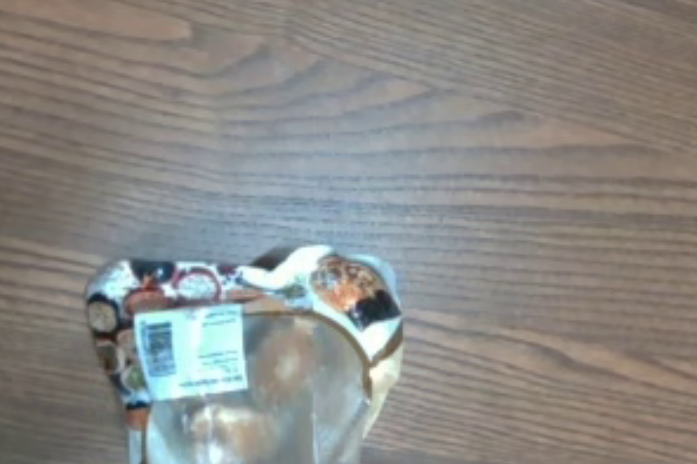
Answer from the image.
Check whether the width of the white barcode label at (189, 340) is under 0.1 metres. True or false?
True
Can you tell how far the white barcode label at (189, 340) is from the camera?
Around 34.1 centimetres.
